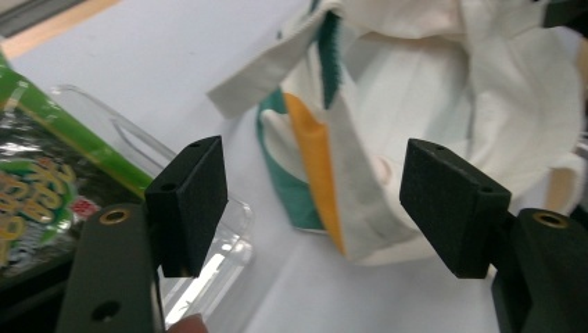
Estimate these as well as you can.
distance camera pixel (522, 25)
Answer: 0.271 m
distance camera pixel (369, 22)
Answer: 0.327 m
distance camera pixel (212, 40)
Answer: 0.340 m
